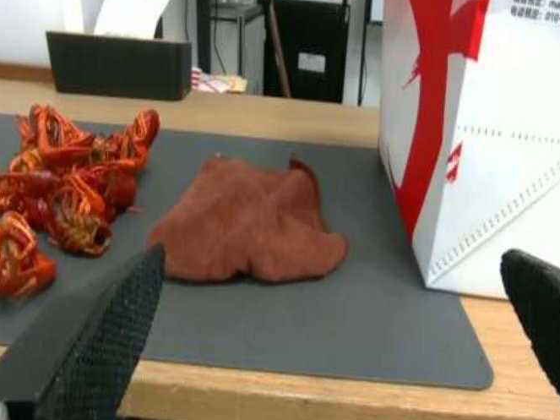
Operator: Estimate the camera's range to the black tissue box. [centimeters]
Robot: 76.0 cm
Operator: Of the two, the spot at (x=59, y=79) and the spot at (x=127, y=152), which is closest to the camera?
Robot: the spot at (x=127, y=152)
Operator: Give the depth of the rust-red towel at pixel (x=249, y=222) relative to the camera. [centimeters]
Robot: 33.5 cm
